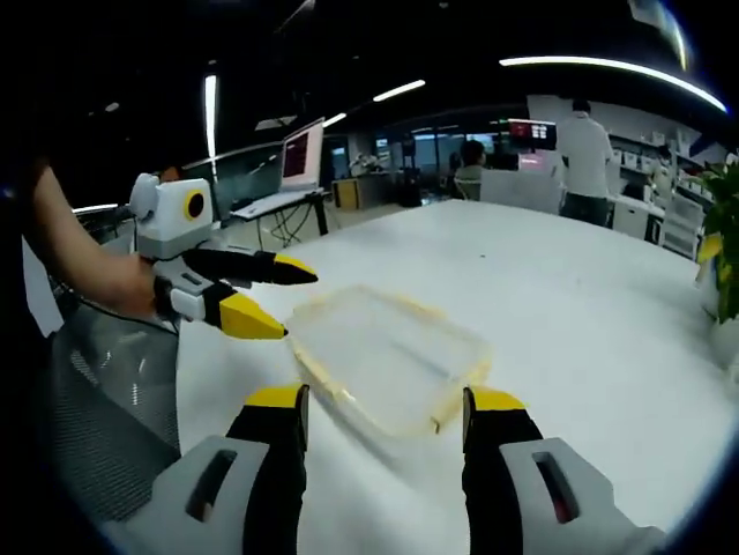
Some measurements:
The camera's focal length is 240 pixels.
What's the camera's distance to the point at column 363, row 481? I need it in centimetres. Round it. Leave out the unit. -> 14
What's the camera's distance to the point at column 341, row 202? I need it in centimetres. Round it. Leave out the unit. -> 520
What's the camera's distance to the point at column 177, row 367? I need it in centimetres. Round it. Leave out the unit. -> 26
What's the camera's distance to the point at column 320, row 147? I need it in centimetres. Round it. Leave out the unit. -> 68
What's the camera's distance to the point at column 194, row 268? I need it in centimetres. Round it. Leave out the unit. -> 19
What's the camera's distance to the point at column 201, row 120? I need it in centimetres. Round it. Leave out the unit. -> 300
